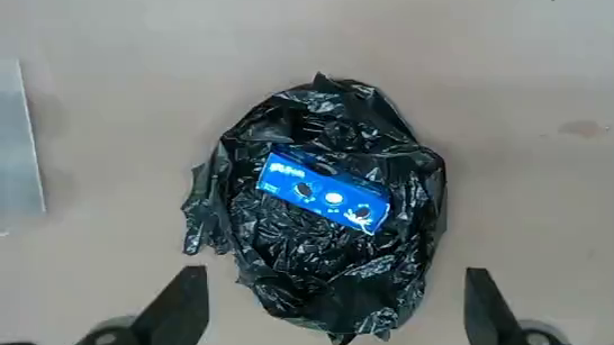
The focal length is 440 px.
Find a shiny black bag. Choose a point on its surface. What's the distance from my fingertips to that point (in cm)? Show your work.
Where the fingertips would meet: pixel (338, 274), depth ~ 15.6 cm
Shiny black bag: pixel (323, 275), depth ~ 66.7 cm
Forward = object depth - fingertip depth = 66.7 - 15.6 = 51.1 cm
Right of the fingertips ~ -5.1 cm
Down from the fingertips ~ 16.8 cm
Distance = sqrt(forward**2 + right**2 + down**2) = sqrt(51.1**2 + (-5.1)**2 + 16.8**2) = 54.0 cm
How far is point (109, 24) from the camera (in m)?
0.60
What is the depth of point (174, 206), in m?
0.65
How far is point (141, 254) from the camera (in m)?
0.67
